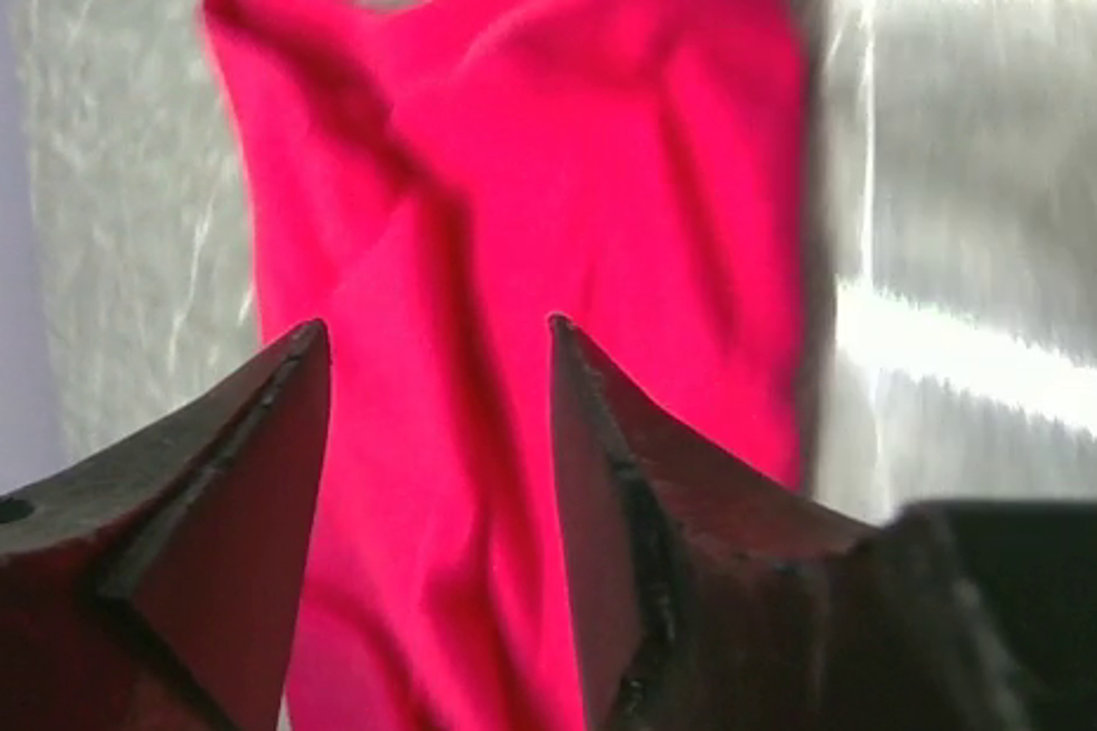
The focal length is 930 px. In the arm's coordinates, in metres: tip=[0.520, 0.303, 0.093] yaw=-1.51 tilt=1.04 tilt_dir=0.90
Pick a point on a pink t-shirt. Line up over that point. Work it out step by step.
Pink t-shirt: pixel (562, 135)
Spot straight below the gripper: (706, 269)
Gap right in the image ≈ -0.043 m
Gap up in the image ≈ 0.023 m
Image right, in the arm's axes = (cos(yaw), sin(yaw)) = (cos(-1.51), sin(-1.51)) = (0.061, -0.998)
Image up, in the arm's axes = (-sin(yaw), cos(yaw)) = (0.998, 0.061)
Move = gap right · image right + gap up · image up = -0.043 · (0.061, -0.998) + 0.023 · (0.998, 0.061) = (0.020, 0.044) m
Goal = tip + move = (0.520, 0.303) + (0.020, 0.044) = (0.540, 0.347) m
Length of the move = √(0.020² + 0.044²) = 0.048 m
Lined up already (within 0.02 m)? 0.048 ≥ 0.02, so no
